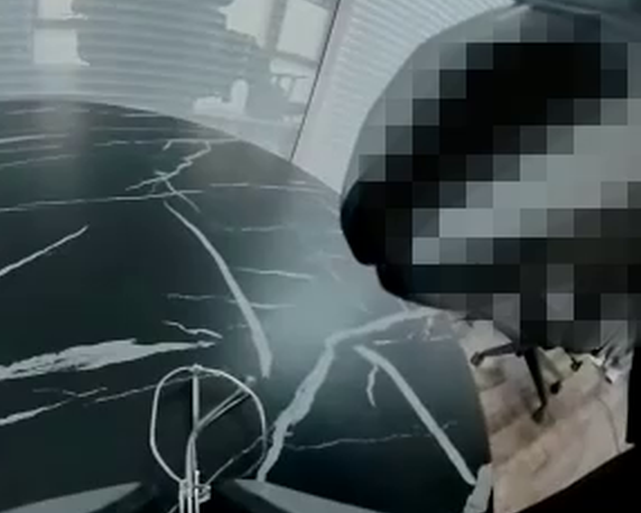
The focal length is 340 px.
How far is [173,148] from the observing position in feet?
1.256

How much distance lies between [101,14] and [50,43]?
102 millimetres

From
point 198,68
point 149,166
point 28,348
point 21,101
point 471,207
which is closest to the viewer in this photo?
point 471,207

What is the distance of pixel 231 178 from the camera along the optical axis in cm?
36.3

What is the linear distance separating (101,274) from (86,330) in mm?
46

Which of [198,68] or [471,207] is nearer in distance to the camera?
[471,207]

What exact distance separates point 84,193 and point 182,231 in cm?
9.5

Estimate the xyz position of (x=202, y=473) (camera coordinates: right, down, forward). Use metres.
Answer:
(-0.041, 0.086, 0.110)

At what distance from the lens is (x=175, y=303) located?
0.175 meters

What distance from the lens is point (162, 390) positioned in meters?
0.127

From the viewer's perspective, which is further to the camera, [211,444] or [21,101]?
[21,101]

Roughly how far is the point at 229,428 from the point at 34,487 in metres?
0.082

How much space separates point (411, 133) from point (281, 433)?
125 millimetres

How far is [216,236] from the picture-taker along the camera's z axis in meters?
0.251

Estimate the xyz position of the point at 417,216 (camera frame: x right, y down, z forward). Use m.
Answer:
(0.021, -0.009, 0.079)

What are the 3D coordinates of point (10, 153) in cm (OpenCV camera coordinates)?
(-29.8, -12.5, 24.6)

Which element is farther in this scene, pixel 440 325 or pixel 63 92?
pixel 63 92

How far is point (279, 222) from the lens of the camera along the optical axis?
0.312 metres

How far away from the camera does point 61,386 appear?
0.338ft

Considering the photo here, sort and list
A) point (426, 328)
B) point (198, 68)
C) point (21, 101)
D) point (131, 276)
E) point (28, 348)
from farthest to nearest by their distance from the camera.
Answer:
point (198, 68), point (21, 101), point (426, 328), point (131, 276), point (28, 348)

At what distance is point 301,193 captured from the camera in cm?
39.9

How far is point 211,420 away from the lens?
128 millimetres

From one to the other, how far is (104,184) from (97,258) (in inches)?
4.46
